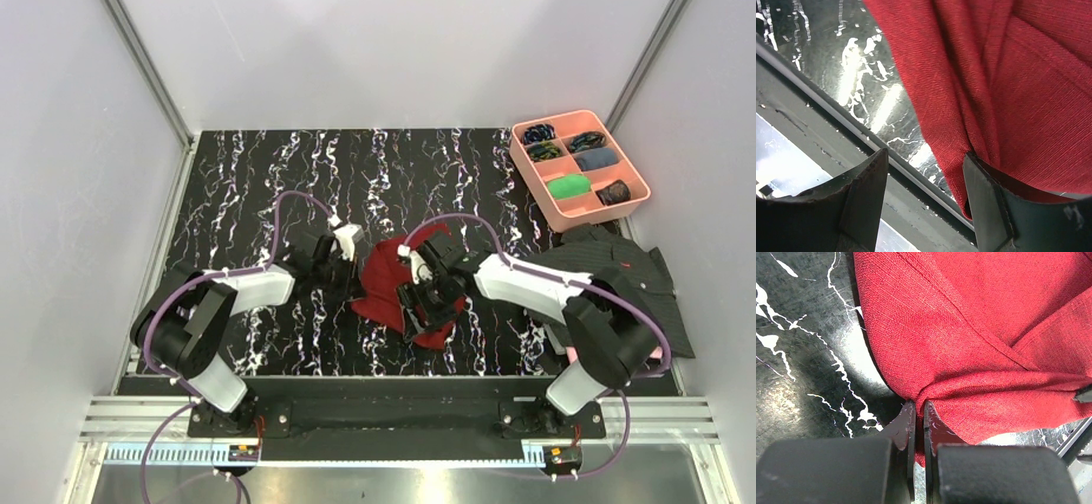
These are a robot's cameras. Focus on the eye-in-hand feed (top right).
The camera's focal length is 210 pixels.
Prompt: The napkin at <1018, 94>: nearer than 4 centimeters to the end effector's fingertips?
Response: Nope.

